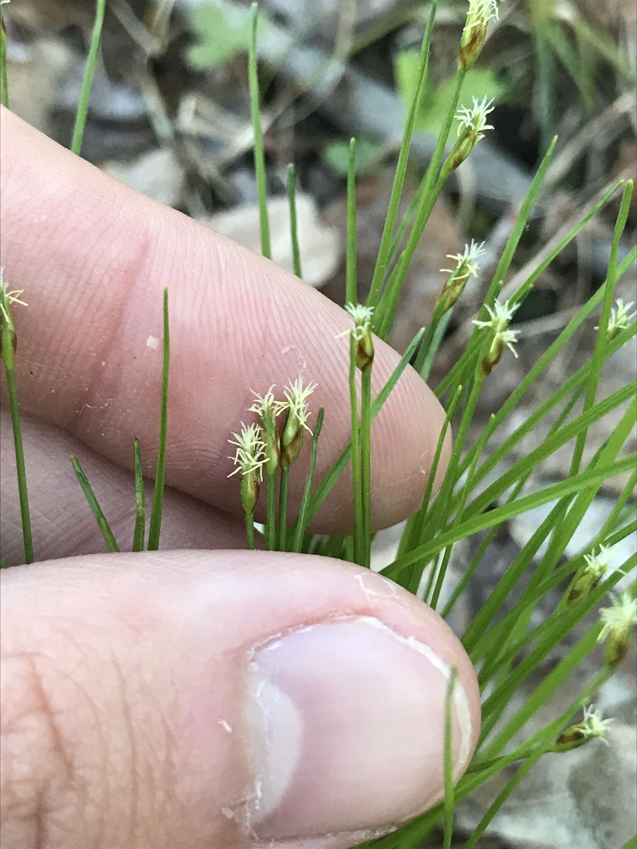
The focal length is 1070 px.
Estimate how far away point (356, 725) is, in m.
0.079
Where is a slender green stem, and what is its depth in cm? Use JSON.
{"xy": [421, 216], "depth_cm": 8.0}
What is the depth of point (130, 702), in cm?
7.6
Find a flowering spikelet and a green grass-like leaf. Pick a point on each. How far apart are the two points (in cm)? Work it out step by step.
Flowering spikelet: pixel (295, 419), depth ≈ 7.2 cm
Green grass-like leaf: pixel (161, 447), depth ≈ 7.8 cm
Offset in the image plane ≈ 1.0 cm
Depth offset = 7.8 − 7.2 = 0.6 cm
Straight-line distance = √(offset in the image plane² + depth offset²) = √(1.0² + 0.6²) = 1.2 cm
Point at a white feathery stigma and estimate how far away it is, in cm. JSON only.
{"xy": [248, 451], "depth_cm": 7.3}
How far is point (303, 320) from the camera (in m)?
0.101
